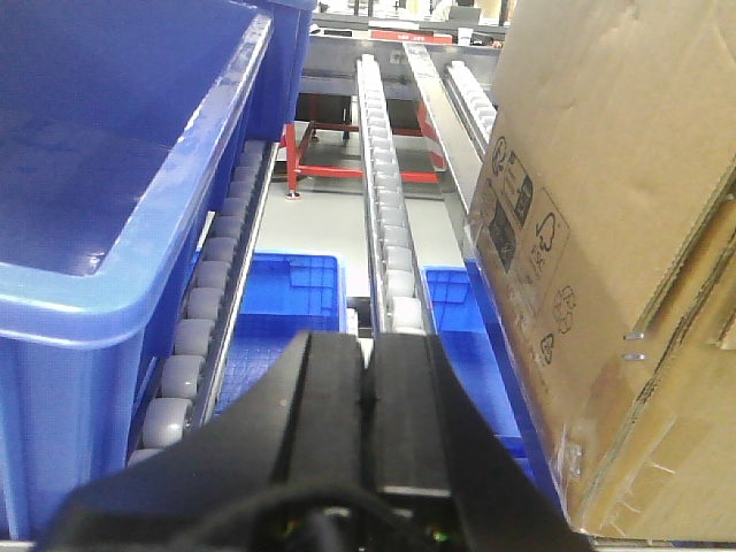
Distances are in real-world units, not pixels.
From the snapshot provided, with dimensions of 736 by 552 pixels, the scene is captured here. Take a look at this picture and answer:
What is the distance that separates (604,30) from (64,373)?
0.283m

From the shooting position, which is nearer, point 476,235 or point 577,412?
point 577,412

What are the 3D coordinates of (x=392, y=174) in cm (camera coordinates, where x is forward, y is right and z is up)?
(65.2, 4.5, 8.7)

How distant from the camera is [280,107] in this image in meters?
0.657

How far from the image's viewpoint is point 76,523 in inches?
2.19

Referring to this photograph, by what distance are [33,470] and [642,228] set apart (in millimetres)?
270

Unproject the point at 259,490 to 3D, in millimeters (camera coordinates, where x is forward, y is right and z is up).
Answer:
(66, -11, -28)

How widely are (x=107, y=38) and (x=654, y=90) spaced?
51.3 cm

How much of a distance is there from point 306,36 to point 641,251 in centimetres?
46.6

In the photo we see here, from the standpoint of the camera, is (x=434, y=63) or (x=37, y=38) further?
(x=434, y=63)

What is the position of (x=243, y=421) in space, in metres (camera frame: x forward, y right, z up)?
(0.082, -0.016, -0.025)

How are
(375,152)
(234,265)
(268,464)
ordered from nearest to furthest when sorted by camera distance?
(268,464)
(234,265)
(375,152)

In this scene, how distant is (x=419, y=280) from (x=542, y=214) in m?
0.147

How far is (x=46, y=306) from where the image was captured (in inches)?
6.51

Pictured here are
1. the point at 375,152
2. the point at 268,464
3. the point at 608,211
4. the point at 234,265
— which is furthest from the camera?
the point at 375,152

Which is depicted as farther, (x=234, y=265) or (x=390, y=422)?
(x=234, y=265)

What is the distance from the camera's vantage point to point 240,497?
64mm

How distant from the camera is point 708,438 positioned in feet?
0.813

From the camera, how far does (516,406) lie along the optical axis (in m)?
0.364

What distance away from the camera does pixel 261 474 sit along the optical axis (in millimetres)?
70

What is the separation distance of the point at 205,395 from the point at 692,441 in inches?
10.74

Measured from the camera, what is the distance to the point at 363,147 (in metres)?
0.702

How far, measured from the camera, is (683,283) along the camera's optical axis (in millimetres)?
214
